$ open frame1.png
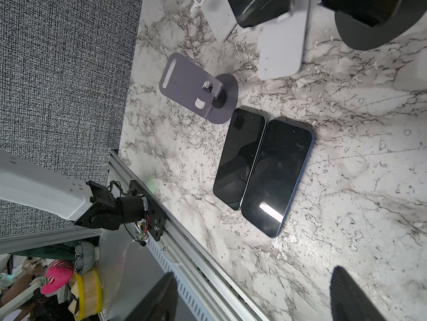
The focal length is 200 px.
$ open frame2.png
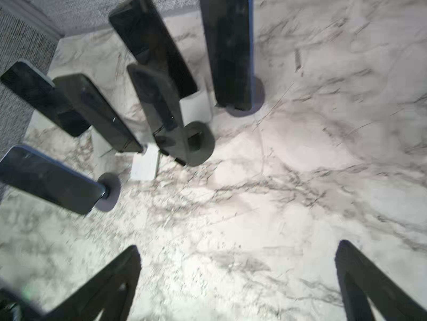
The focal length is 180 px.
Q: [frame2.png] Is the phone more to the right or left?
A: left
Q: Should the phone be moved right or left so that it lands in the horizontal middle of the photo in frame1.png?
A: left
